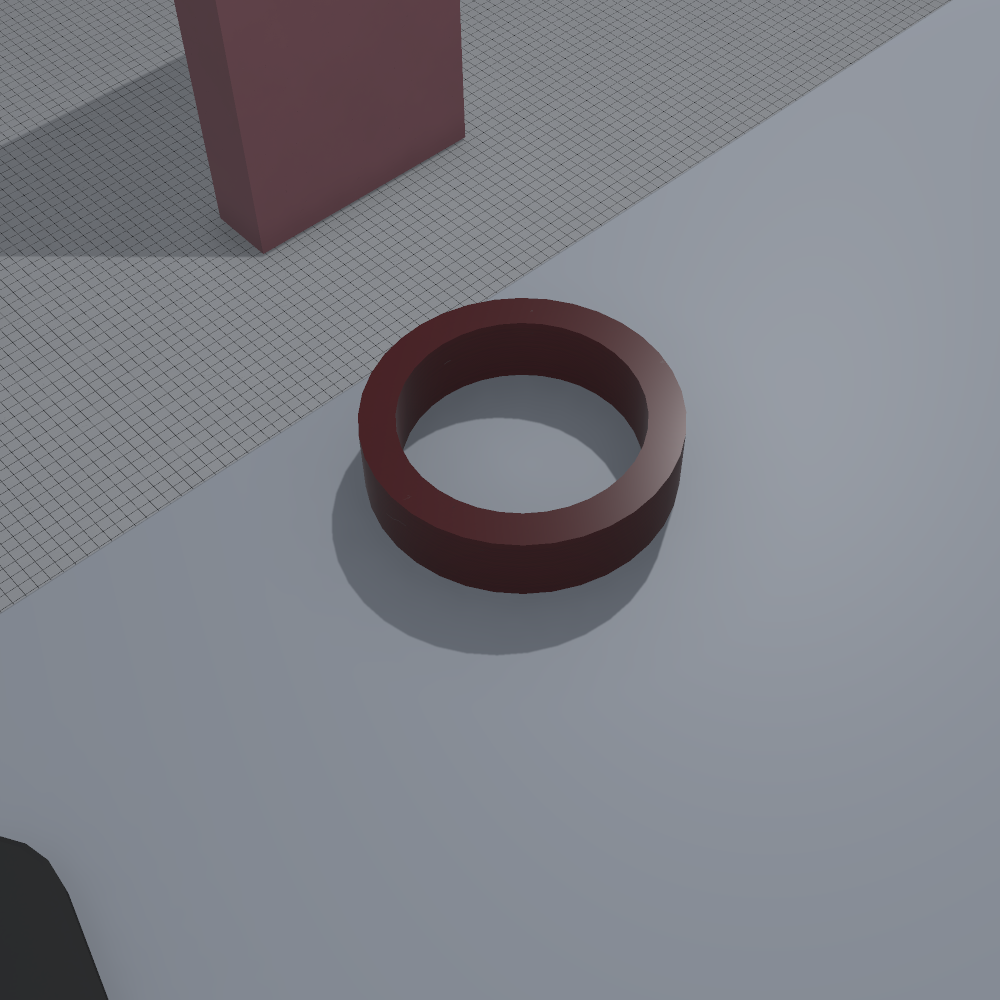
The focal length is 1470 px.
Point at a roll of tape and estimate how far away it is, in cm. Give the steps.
Position in the image: (522, 538)
Endpoints: (360, 446), (683, 446)
Size in pixels = 683 − 360 = 323 px
Physical size ≈ 9.5 cm
Distance = focal length × physical size ÷ size in pixels = 1470 × 9.5 ÷ 323 = 43.2 cm
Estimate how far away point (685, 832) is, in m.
0.38
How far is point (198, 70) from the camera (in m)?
1.31
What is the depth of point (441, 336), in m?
0.46
